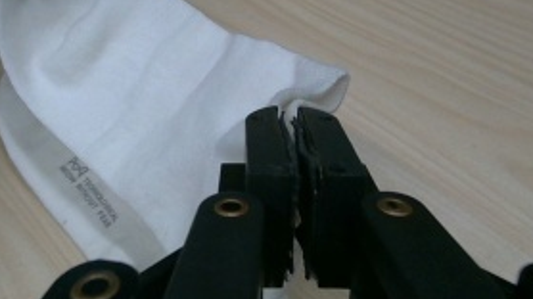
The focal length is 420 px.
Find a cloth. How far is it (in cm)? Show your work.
Location: (133, 85)
Opposite edges: (75, 240), (190, 6)
Span in the image = sqrt((190 - 75)**2 + (240 - 6)**2) = 261 px
Real span ~ 11.6 cm
Depth = focal length * real span / span in the image = 420 * 11.6 / 261 = 18.7 cm
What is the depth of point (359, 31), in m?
0.240
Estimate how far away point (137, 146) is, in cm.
16.2
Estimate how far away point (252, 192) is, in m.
0.079
